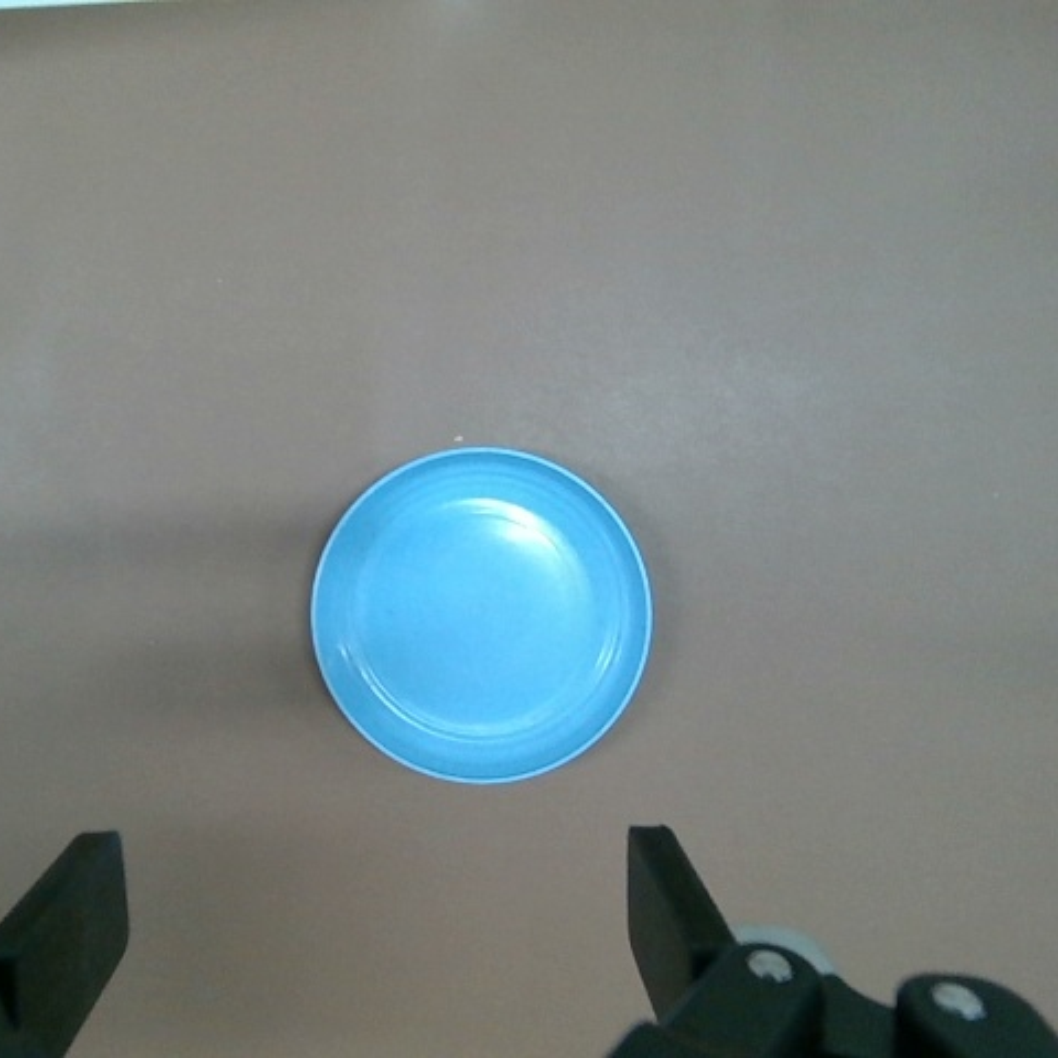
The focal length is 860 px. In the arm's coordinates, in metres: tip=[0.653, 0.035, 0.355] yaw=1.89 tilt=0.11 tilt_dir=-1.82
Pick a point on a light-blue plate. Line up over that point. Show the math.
Light-blue plate: at (483, 605)
Spot straight below the gripper: (466, 600)
Gap right in the picture ≈ 0.009 m
Gap up in the picture ≈ -0.003 m
Picture right, in the arm's axes = (cos(yaw), sin(yaw)) = (cos(1.89), sin(1.89)) = (-0.314, 0.949)
Picture up, in the arm's axes = (-sin(yaw), cos(yaw)) = (-0.949, -0.314)
Move = gap right × picture right + gap up × picture up = 0.009 × (-0.314, 0.949) + (-0.003) × (-0.949, -0.314) = (0.000, 0.009) m
Goal = tip + move = (0.653, 0.035) + (0.000, 0.009) = (0.653, 0.044) m
Length of the move = √(0.000² + 0.009²) = 0.009 m
Lined up already (within 0.02 m)? 0.009 < 0.02, so yes
